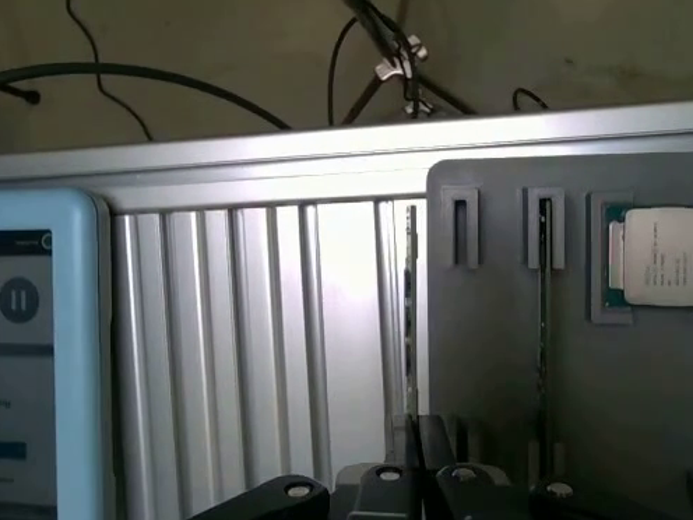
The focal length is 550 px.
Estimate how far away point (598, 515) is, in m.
0.092
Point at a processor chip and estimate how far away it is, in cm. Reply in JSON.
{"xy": [668, 253], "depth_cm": 23.7}
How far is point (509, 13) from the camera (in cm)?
108.8
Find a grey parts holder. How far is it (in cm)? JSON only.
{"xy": [623, 373], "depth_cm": 25.4}
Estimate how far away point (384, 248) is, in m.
0.280
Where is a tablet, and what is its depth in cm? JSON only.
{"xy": [2, 373], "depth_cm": 28.5}
